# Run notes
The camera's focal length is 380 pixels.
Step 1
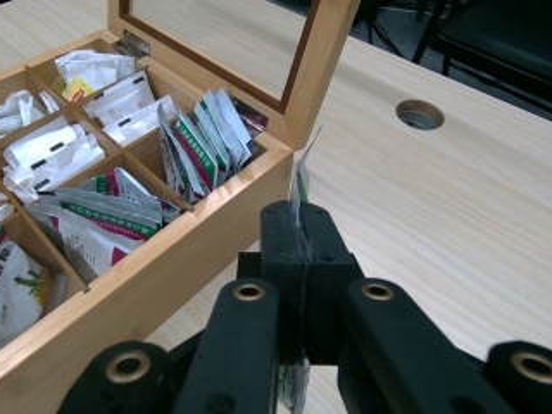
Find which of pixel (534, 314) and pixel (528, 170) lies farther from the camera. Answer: Pixel (528, 170) sits farther back.
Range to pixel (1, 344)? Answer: The camera is 7.3 inches from pixel (1, 344).
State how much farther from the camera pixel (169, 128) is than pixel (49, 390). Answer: Roughly 2.2 inches farther from the camera.
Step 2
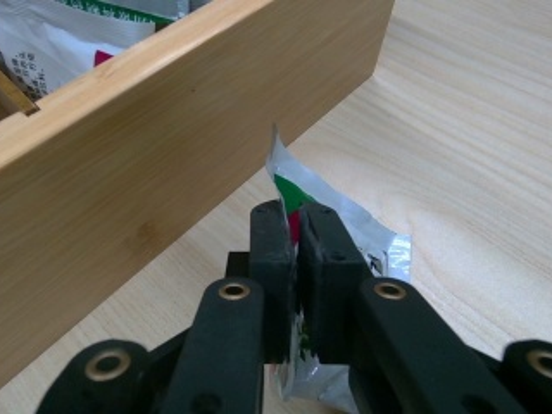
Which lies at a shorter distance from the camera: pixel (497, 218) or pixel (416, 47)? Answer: pixel (497, 218)
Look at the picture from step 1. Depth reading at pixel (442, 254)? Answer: Pixel (442, 254) sits about 11.7 inches away.
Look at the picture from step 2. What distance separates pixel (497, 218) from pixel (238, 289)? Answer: Around 5.2 inches.
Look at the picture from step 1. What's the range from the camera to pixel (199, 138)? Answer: The depth is 9.5 inches.
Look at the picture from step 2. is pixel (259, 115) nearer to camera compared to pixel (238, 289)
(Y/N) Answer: N
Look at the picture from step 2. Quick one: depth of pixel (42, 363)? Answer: I'd estimate 4.8 inches.
